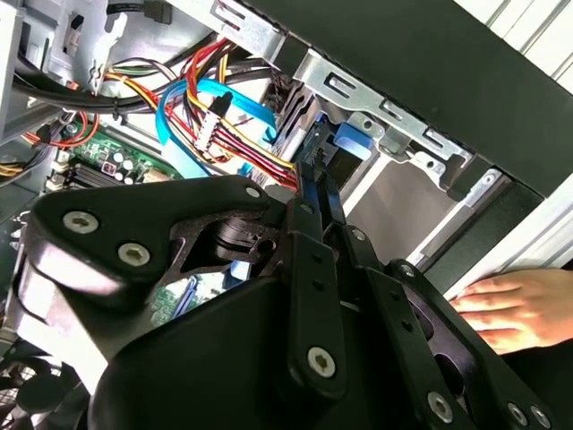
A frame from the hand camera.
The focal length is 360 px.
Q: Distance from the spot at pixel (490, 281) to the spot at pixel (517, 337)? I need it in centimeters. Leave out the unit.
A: 6.3
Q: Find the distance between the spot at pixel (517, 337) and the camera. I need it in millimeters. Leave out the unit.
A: 379
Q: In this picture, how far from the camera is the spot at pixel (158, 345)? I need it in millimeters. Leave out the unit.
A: 62
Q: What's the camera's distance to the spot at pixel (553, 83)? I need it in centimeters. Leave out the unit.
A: 13.0
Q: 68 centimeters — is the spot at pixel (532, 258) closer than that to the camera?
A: yes
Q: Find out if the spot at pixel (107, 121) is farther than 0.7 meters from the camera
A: no
